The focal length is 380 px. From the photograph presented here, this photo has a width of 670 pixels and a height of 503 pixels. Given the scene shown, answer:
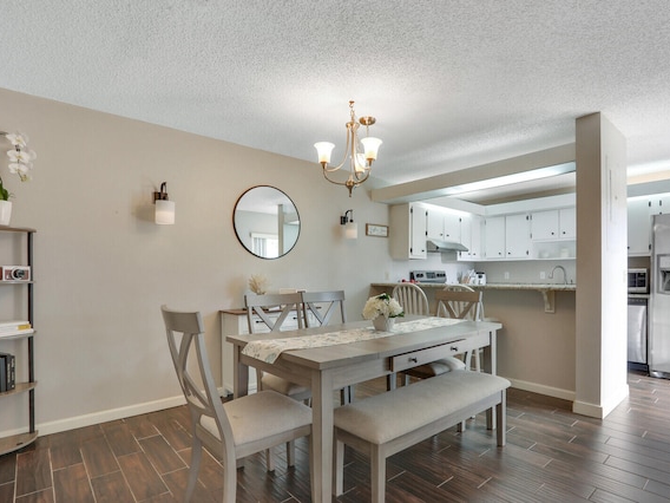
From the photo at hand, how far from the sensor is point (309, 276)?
4351 mm

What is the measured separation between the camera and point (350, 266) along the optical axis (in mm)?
4762

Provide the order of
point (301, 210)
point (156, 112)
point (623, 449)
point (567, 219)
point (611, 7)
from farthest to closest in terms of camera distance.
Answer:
point (567, 219) > point (301, 210) > point (156, 112) > point (623, 449) > point (611, 7)

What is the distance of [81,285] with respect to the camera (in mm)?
2973

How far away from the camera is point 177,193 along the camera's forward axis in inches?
136

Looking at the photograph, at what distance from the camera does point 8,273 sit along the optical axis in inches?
99.3

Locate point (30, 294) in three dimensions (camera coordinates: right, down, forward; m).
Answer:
(-2.06, 0.29, 2.64)

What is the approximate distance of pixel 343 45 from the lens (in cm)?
213

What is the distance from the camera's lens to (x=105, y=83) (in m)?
2.62

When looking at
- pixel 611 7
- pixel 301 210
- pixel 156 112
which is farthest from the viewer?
pixel 301 210

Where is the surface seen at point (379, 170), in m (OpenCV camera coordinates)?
(0.56, -1.01, 4.76)

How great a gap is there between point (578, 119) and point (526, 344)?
207 centimetres

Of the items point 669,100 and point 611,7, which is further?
point 669,100

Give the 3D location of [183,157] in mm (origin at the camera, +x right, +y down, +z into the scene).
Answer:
(-1373, -852, 3503)

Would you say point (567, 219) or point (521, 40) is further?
point (567, 219)

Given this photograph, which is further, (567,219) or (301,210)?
(567,219)

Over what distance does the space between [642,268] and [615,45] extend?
3.90 meters

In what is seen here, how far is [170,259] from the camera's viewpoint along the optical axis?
134 inches

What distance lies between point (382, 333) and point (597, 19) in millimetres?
2037

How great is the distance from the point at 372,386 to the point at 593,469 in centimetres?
192

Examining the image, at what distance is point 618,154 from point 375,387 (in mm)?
3075

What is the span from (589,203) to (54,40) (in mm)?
3771

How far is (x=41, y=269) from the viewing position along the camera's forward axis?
282cm
